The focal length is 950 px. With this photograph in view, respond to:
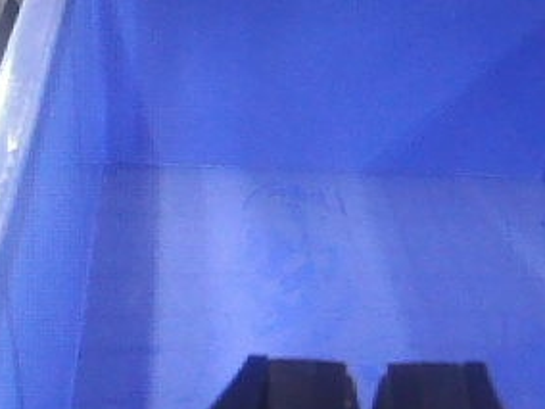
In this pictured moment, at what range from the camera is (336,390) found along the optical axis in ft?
0.348

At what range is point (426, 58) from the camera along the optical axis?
60.7 cm

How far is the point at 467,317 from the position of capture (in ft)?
1.751

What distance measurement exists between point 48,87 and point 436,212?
1.035 feet

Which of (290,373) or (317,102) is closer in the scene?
(290,373)

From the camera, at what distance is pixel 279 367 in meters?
0.113

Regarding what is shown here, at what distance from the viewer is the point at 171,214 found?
590mm

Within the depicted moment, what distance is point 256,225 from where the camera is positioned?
0.587 metres

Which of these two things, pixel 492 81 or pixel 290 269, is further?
pixel 492 81

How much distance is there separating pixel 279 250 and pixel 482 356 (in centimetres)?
13.7

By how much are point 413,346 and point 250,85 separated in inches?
8.04

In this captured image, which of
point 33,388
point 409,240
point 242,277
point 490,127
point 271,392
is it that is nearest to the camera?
point 271,392

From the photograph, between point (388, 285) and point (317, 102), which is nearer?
point (388, 285)

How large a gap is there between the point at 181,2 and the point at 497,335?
0.272 meters

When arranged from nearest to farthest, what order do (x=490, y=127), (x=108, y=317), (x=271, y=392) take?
1. (x=271, y=392)
2. (x=108, y=317)
3. (x=490, y=127)

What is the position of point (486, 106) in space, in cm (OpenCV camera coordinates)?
(14.3, -6.6, 62.7)

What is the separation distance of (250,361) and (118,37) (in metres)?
0.493

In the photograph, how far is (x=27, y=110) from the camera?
0.349 m

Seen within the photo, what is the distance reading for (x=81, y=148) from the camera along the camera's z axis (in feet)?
1.590

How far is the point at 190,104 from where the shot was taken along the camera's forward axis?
24.08 inches

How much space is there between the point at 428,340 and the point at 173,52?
0.237 meters

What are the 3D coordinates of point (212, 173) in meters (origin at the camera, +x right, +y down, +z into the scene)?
(-0.040, -0.020, 0.630)

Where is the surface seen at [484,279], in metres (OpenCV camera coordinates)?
(0.128, 0.045, 0.564)
